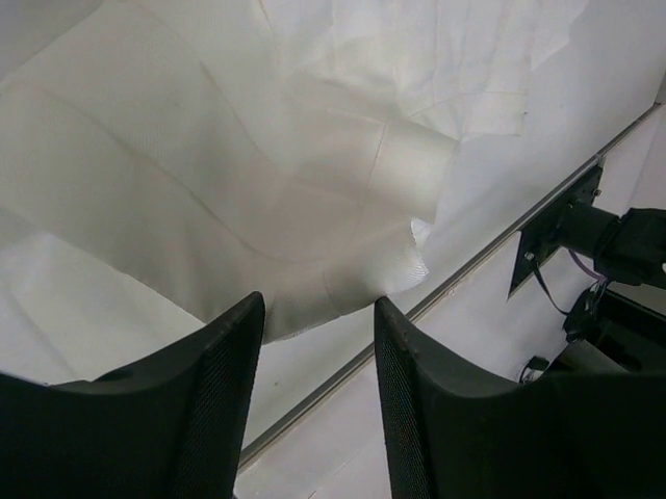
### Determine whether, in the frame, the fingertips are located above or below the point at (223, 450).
Above.

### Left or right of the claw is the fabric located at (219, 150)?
Left.

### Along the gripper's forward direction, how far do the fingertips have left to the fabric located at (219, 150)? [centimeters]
8.5 centimetres.

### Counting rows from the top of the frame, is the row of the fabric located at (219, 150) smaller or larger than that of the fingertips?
Smaller.

